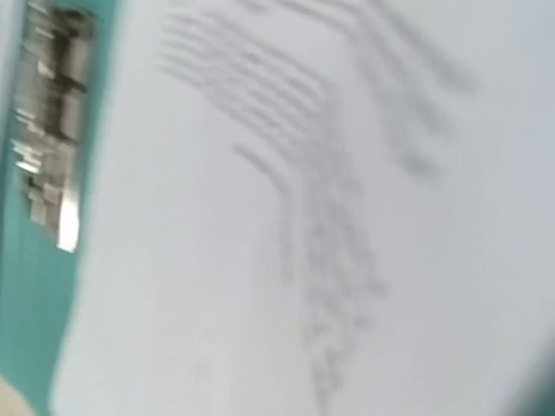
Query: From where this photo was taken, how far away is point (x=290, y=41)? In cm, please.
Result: 16.4 centimetres
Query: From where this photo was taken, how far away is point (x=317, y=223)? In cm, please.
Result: 16.7 centimetres
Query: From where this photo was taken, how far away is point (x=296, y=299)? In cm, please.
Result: 17.4 centimetres
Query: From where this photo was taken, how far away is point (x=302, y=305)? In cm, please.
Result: 17.3 centimetres
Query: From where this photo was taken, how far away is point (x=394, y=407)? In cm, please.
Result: 15.7 centimetres
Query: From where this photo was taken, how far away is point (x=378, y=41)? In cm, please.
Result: 14.6 centimetres
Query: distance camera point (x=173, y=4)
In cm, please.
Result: 19.2 centimetres
